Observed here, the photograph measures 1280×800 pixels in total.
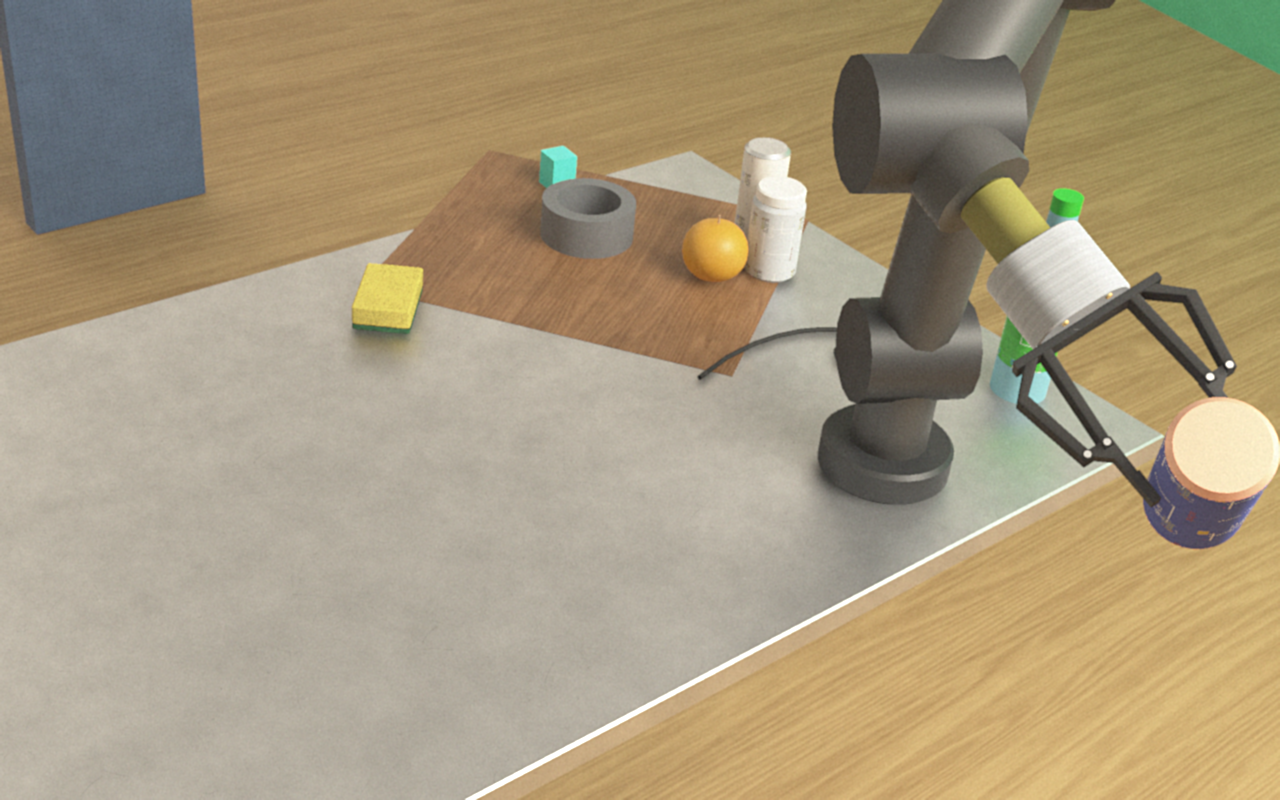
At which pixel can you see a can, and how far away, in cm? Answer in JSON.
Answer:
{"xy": [1211, 472], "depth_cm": 96.2}

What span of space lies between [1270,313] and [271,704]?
294.0 centimetres

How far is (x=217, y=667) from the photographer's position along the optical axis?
1.276 m

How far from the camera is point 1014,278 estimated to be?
1.065 meters

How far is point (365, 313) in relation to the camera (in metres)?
1.687

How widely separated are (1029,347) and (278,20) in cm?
334.5

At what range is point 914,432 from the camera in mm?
1513

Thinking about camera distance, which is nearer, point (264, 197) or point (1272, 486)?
point (1272, 486)

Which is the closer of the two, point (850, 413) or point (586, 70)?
point (850, 413)

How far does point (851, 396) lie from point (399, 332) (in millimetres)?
498

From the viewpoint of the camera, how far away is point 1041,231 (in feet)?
3.536

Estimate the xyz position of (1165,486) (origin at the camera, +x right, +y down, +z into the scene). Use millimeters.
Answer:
(326, 54, 998)

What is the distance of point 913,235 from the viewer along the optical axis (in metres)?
1.381

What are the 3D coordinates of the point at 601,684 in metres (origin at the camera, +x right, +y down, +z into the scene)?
(-0.031, 0.230, 1.297)

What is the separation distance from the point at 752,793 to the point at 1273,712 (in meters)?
0.874

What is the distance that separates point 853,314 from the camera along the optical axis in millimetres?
1485

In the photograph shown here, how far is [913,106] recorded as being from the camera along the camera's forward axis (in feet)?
3.567

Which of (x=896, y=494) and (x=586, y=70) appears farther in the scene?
(x=586, y=70)
